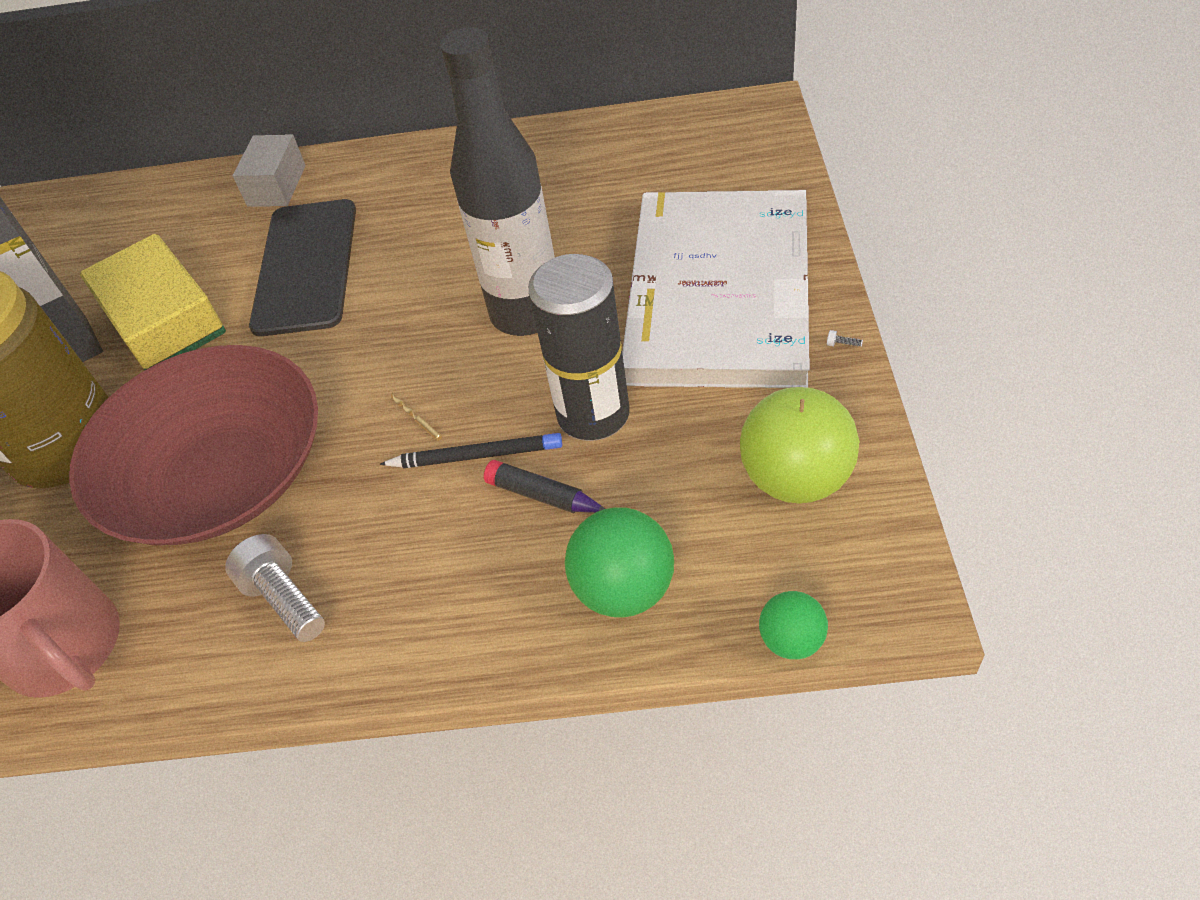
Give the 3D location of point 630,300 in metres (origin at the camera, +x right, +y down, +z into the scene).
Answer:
(0.023, -0.114, 0.775)

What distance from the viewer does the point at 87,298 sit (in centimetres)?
87.6

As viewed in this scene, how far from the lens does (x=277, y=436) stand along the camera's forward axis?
74.9 cm

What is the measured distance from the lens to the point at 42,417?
0.697m

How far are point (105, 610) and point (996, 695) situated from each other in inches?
43.69

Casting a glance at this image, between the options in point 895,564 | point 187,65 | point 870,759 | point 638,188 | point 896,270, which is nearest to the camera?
point 895,564

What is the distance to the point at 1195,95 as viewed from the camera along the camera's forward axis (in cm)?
204.7

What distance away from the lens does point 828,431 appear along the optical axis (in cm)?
62.4

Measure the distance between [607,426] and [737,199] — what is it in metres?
0.250

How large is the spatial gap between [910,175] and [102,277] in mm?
1593

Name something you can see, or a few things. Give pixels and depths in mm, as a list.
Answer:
- block [269, 170]: 902 mm
- bolt [842, 339]: 745 mm

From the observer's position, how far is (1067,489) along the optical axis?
5.000 ft

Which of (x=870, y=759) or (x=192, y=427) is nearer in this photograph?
(x=192, y=427)

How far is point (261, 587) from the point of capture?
2.132 ft

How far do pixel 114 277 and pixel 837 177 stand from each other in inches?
59.85

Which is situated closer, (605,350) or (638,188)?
(605,350)

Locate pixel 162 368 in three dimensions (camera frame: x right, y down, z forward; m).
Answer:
(-0.324, -0.060, 0.754)

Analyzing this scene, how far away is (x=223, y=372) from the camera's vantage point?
764mm
